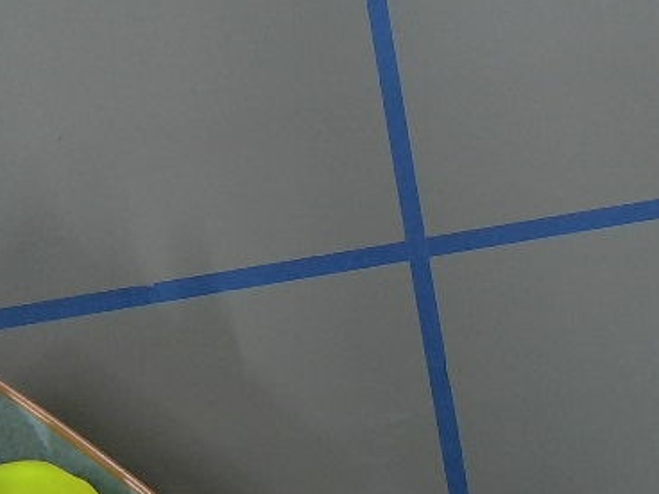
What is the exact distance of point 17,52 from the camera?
0.426m

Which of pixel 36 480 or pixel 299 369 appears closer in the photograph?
pixel 36 480

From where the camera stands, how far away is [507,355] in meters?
0.414

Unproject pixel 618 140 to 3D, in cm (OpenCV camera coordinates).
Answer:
(14.7, -5.4, 41.7)

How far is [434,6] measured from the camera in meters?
0.422

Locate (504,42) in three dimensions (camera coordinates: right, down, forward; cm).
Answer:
(8.8, -10.4, 42.1)

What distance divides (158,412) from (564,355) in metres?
0.206

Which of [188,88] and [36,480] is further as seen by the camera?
[188,88]

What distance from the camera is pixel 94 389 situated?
418 mm

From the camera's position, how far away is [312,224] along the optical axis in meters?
0.419

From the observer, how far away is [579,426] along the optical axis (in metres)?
0.412

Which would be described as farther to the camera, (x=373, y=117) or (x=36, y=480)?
(x=373, y=117)

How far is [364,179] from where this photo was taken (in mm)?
419

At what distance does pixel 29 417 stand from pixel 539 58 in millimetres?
294

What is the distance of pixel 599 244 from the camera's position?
16.36 inches

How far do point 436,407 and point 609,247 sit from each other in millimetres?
120

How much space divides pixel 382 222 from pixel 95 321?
150 millimetres

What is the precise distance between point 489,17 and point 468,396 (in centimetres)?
19.2

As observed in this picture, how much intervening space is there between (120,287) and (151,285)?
0.015 metres

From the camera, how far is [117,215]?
1.383 ft

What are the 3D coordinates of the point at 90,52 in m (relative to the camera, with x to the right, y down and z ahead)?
(-0.117, -0.096, 0.425)
